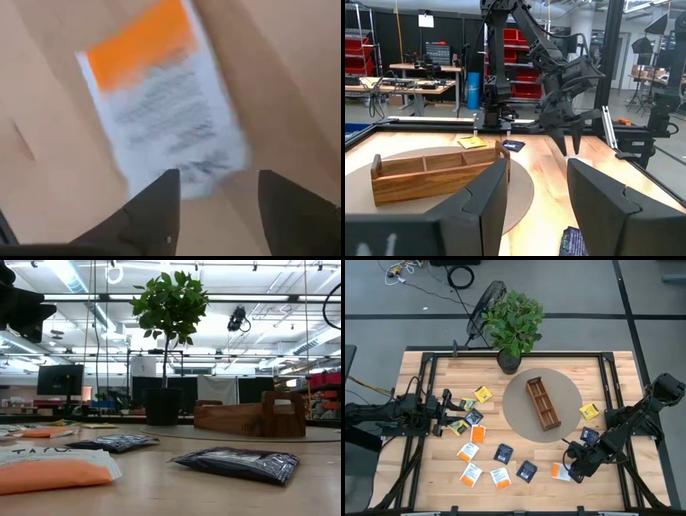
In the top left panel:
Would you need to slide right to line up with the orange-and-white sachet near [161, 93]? No.
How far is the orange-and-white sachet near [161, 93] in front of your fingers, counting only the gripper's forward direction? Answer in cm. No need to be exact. Something like 4 centimetres.
